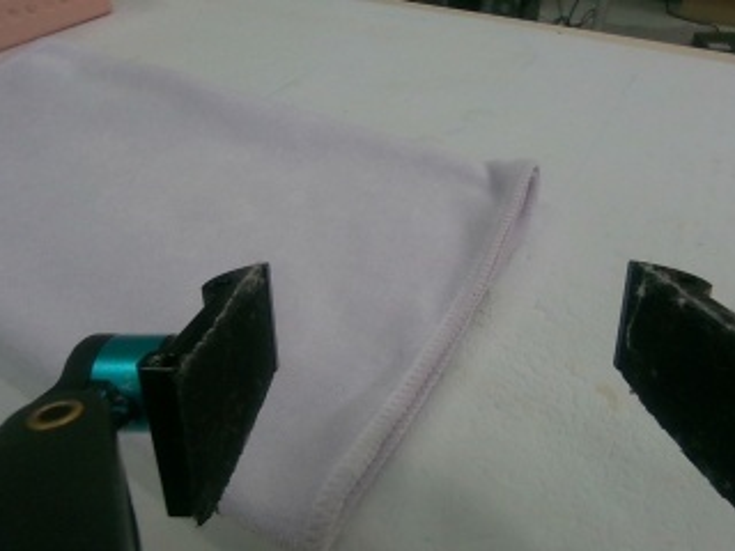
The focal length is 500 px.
Operator: Determine whether the spot at (671,49) is positioned at a distance of less than 0.2 m from the camera.
Robot: no
Operator: What's the camera's distance to the spot at (235,226)?
Robot: approximately 0.241 m
Operator: What's the extra depth of the towel near (256,230) beyond the spot at (435,503)?
Robot: approximately 0.095 m
Operator: The spot at (439,458) vs the spot at (655,109), which is nearer the lens?
Robot: the spot at (439,458)
Operator: Please report the distance between the lens and the spot at (329,393).
Robot: approximately 0.172 m
